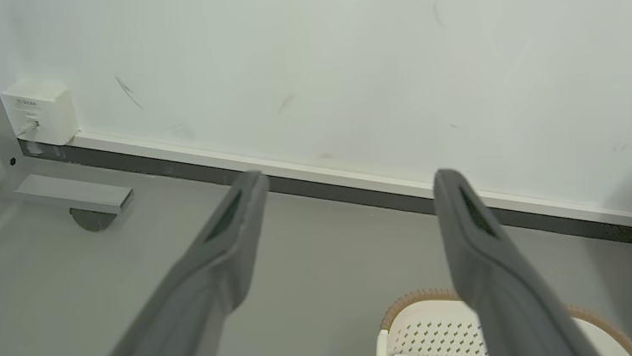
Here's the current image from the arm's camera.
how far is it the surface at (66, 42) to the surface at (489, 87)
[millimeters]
669 millimeters.
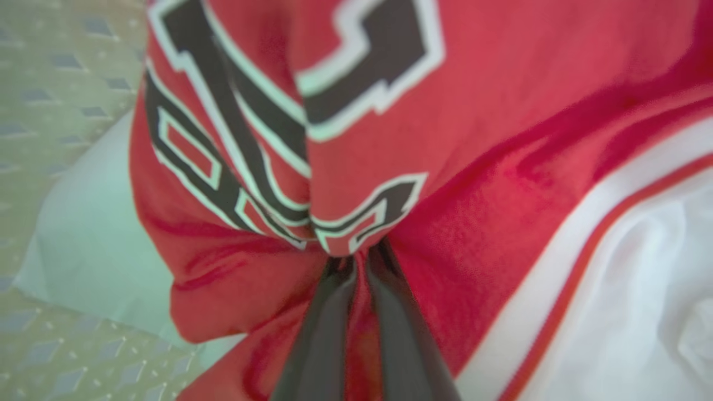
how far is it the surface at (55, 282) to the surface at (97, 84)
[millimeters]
72 millimeters.
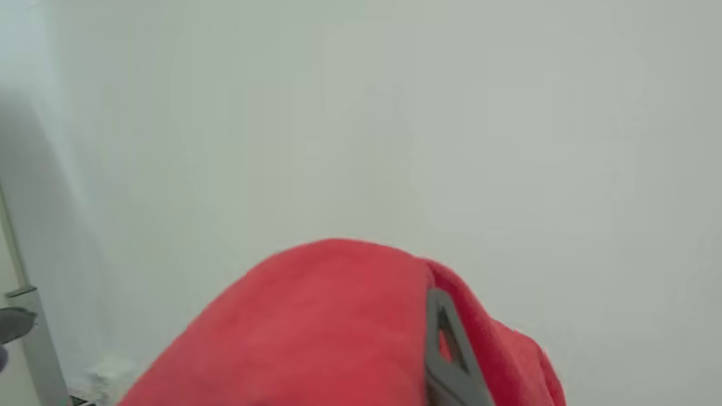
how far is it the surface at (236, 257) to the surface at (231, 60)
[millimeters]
299 millimeters.
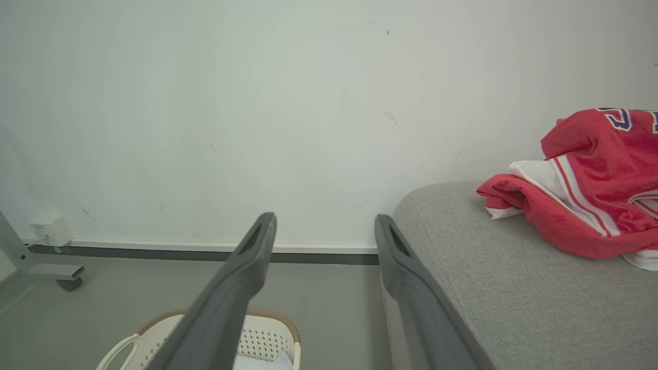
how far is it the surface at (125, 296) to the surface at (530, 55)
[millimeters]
1136 millimeters.
